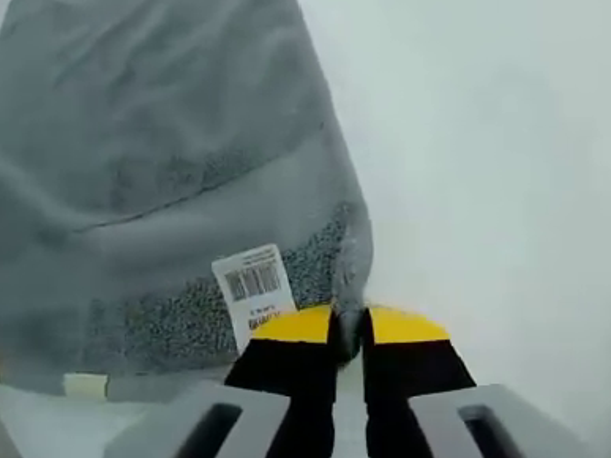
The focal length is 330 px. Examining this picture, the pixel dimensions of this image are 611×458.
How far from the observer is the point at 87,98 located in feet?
0.55

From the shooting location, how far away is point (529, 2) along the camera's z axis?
0.15 m

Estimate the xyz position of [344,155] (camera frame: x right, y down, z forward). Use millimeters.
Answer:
(19, -35, 157)

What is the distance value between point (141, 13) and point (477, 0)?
231mm

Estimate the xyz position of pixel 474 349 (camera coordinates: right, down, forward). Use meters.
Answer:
(0.082, 0.066, 0.146)

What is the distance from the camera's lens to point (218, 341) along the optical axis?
138mm

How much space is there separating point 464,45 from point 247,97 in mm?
131

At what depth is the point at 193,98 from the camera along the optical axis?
0.16 m

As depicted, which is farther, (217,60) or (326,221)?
(217,60)

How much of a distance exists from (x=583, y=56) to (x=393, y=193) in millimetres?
175

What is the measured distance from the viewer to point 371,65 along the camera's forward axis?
6.39 inches

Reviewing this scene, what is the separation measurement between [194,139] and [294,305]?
9.2cm

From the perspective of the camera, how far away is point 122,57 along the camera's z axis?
168mm

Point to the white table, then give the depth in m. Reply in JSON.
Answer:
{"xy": [531, 90], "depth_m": 0.150}

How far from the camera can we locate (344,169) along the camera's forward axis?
0.15m

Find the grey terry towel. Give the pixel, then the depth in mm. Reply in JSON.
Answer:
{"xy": [152, 90], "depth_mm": 163}

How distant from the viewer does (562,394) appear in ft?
0.45
